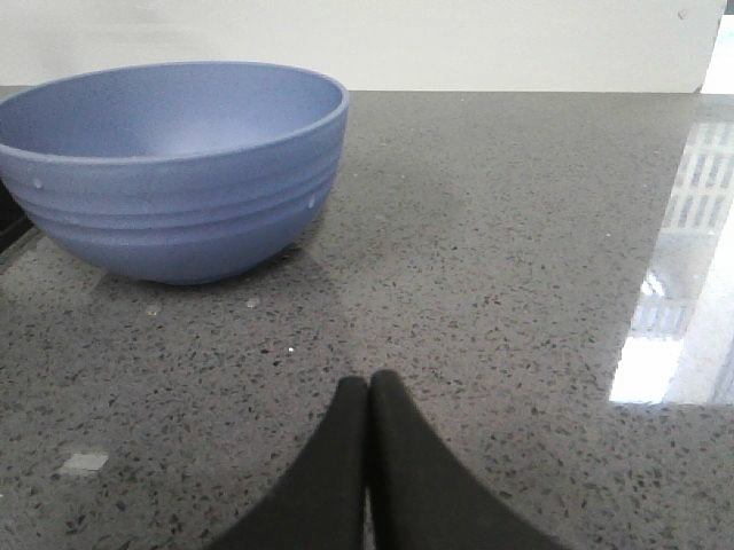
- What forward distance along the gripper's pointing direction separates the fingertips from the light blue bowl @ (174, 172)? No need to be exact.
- roughly 3 inches
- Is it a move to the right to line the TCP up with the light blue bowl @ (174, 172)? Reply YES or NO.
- NO
